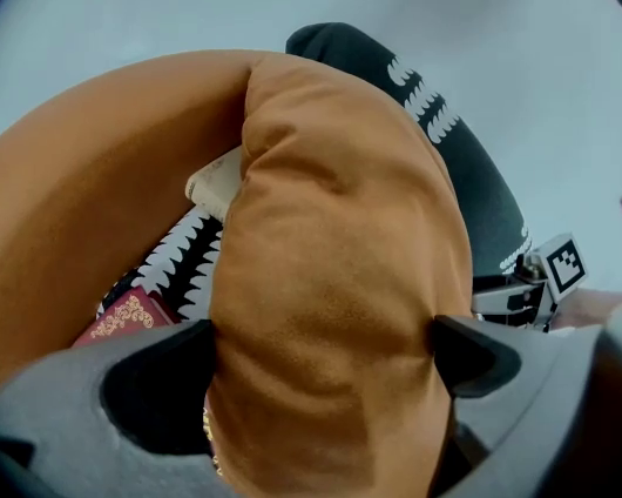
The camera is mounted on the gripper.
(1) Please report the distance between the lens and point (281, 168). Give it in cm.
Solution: roughly 11 centimeters
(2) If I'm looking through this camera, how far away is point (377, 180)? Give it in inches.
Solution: roughly 4 inches
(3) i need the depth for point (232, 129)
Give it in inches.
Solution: roughly 8 inches
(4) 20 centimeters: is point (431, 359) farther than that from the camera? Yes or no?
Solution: no
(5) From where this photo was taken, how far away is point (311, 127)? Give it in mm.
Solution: roughly 104 millimeters
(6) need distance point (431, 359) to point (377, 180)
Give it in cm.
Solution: roughly 12 centimeters
